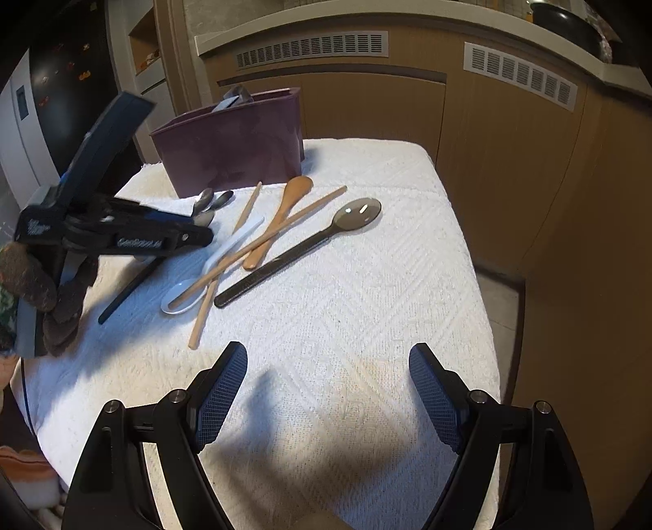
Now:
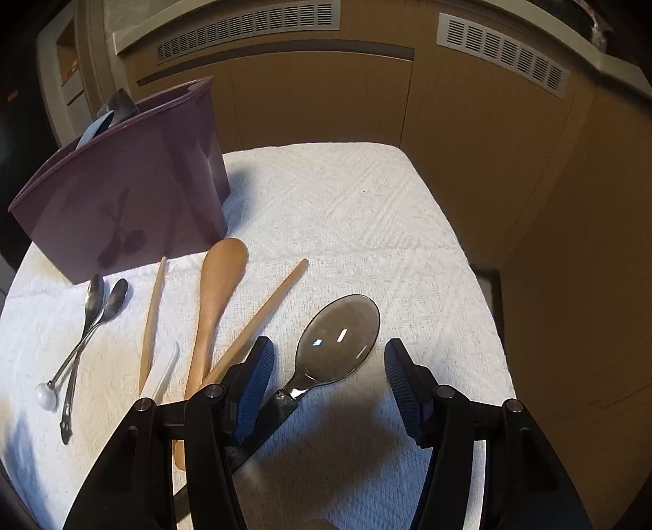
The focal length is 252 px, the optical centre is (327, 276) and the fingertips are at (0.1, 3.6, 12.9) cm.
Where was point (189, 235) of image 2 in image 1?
[277, 174]
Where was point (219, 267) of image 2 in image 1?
[296, 186]
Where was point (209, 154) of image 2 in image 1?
[298, 134]
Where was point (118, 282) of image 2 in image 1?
[226, 192]
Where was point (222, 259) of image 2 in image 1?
[298, 183]
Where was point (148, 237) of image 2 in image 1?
[247, 174]
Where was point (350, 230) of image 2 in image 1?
[375, 179]
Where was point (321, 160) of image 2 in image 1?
[364, 147]
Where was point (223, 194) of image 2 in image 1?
[301, 157]
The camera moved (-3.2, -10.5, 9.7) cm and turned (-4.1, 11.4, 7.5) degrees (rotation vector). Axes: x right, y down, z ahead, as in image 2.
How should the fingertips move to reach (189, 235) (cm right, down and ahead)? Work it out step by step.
Same point in image 1: (277, 174)
Lens distortion: too large to triangulate
Estimated depth ≈ 14.9 cm
Right of the camera ≈ -9.2 cm
Down from the camera ≈ -2.7 cm
From the fingertips = (right, down, depth) - fingertips = (-9.2, -2.7, 14.9) - (0.1, 3.6, 12.9) = (-9.3, -6.3, 2.0) cm
Between the fingers? no
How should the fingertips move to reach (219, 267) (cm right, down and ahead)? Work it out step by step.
Same point in image 1: (296, 186)
Lens distortion: too large to triangulate
Estimated depth ≈ 14.6 cm
Right of the camera ≈ -6.7 cm
Down from the camera ≈ -0.5 cm
From the fingertips = (right, down, depth) - fingertips = (-6.7, -0.5, 14.6) - (0.1, 3.6, 12.9) = (-6.8, -4.1, 1.7) cm
Between the fingers? no
